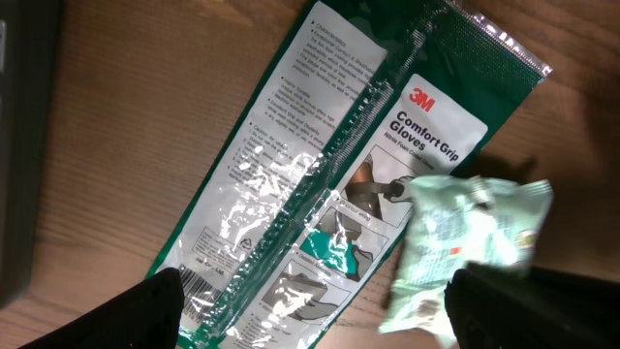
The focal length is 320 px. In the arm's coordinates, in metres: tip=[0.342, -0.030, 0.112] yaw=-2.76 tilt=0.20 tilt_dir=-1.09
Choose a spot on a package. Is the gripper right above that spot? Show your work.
Package: at (394, 83)
Going straight down, the gripper lands at: (314, 180)
Offset right in the picture ≈ 0.048 m
Offset up in the picture ≈ 0.063 m
Picture right, in the arm's axes = (cos(yaw), sin(yaw)) = (cos(-2.76), sin(-2.76)) = (-0.928, -0.372)
Picture up, in the arm's axes = (-sin(yaw), cos(yaw)) = (0.372, -0.928)
Move = offset right × picture right + offset up × picture up = 0.048 × (-0.928, -0.372) + 0.063 × (0.372, -0.928) = (-0.021, -0.076) m
New position = tip + move = (0.342, -0.030) + (-0.021, -0.076) = (0.321, -0.106) m
Length of the move = √((-0.021)² + (-0.076)²) = 0.079 m
Lined up (within 0.02 m)? 0.079 ≥ 0.02, so no
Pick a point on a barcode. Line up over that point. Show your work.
Barcode: at (201, 294)
Going straight down, the gripper lands at: (314, 180)
Offset right in the picture ≈ -0.086 m
Offset up in the picture ≈ -0.094 m
Picture right, in the arm's axes = (cos(yaw), sin(yaw)) = (cos(-2.76), sin(-2.76)) = (-0.928, -0.372)
Picture up, in the arm's axes = (-sin(yaw), cos(yaw)) = (0.372, -0.928)
Move = offset right × picture right + offset up × picture up = -0.086 × (-0.928, -0.372) + (-0.094) × (0.372, -0.928) = (0.045, 0.119) m
New position = tip + move = (0.342, -0.030) + (0.045, 0.119) = (0.387, 0.089) m
Length of the move = √(0.045² + 0.119²) = 0.127 m
Lined up before the move (within 0.02 m)? 0.127 ≥ 0.02, so no
